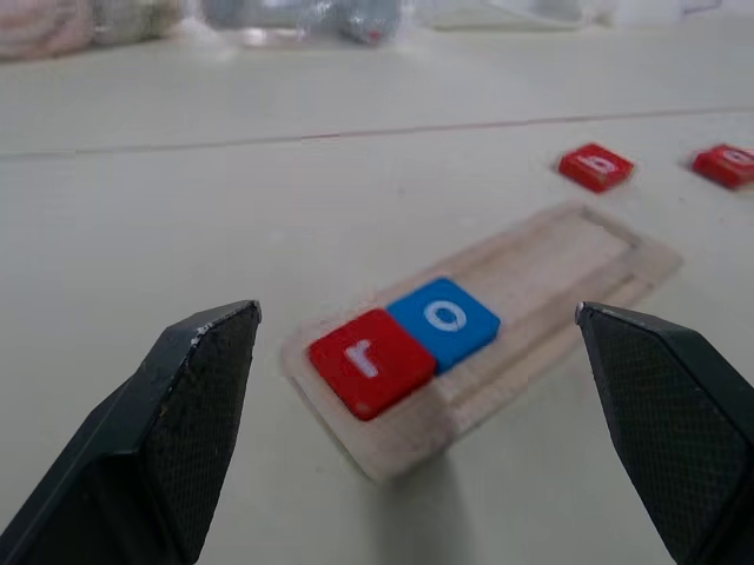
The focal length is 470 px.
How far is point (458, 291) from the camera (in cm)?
17.1
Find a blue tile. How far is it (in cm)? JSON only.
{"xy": [441, 314], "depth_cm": 16.2}
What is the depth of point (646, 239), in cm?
22.2
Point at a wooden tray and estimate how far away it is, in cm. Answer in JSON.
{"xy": [569, 256], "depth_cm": 20.8}
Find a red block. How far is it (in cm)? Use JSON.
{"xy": [370, 361], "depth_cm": 14.5}
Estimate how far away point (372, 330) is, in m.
0.154
